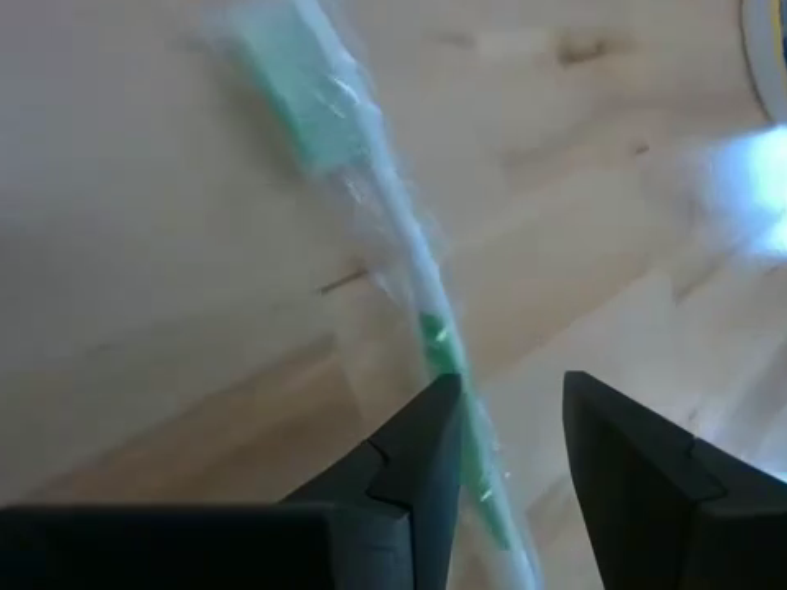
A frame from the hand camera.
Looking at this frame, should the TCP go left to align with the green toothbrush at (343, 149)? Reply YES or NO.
YES
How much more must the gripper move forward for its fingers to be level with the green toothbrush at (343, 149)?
19 millimetres ahead.
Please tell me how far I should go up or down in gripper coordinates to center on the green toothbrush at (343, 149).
Go 47 millimetres up.
